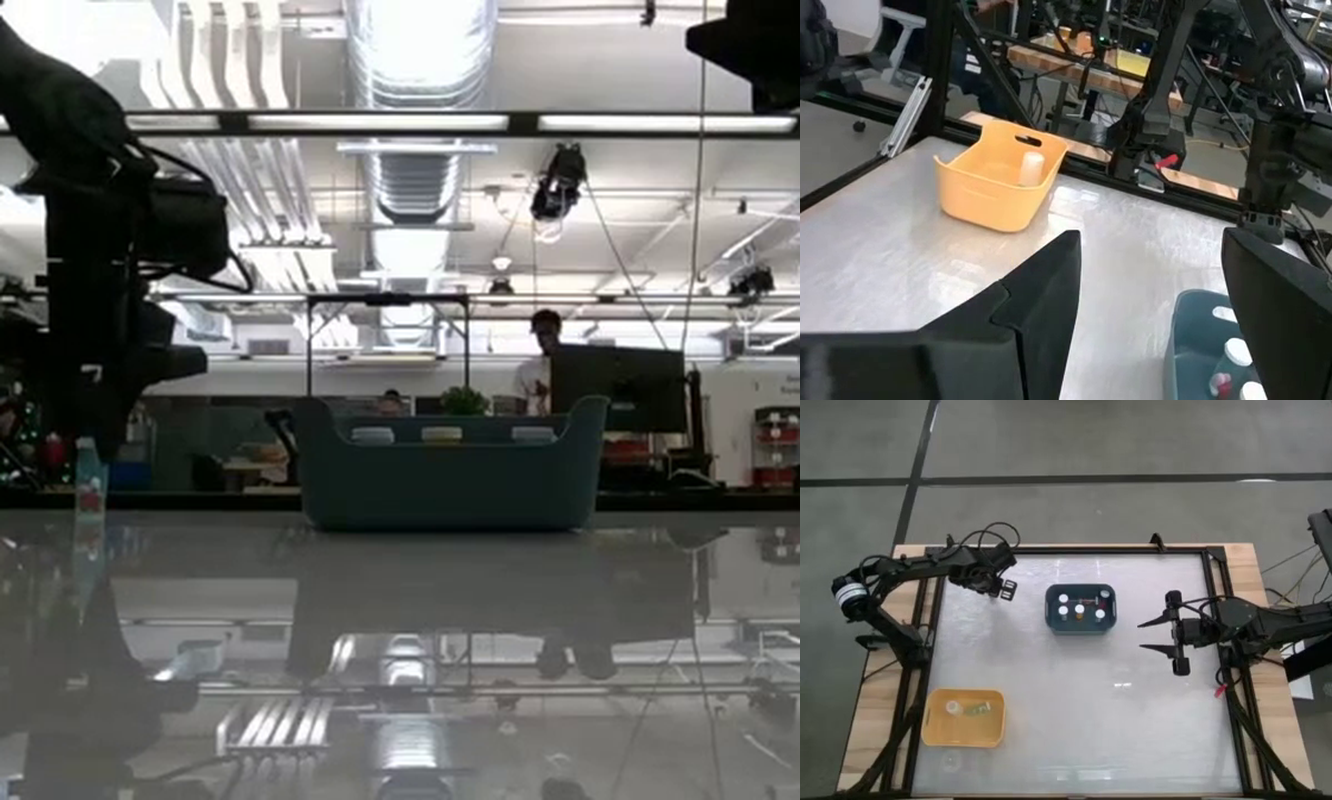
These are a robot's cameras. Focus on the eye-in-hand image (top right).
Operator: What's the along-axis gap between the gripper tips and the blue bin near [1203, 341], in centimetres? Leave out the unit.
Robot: 22.7
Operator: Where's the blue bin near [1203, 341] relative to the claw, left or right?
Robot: right
